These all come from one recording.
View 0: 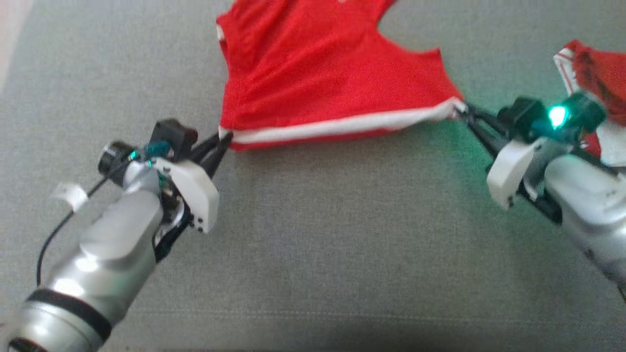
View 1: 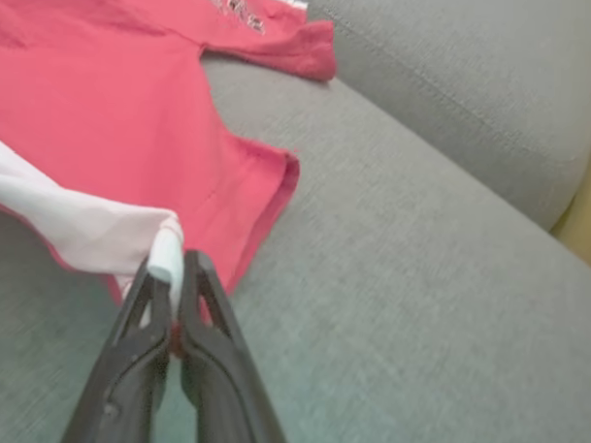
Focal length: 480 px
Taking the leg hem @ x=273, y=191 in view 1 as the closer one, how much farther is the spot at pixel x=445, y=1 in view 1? Close to 12.4 in.
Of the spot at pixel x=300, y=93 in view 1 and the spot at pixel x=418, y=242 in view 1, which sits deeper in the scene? It's the spot at pixel x=300, y=93 in view 1.
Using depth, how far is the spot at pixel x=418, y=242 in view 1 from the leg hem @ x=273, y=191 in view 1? 3.1 in or so.
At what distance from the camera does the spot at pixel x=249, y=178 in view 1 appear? Approximately 7.6 in.
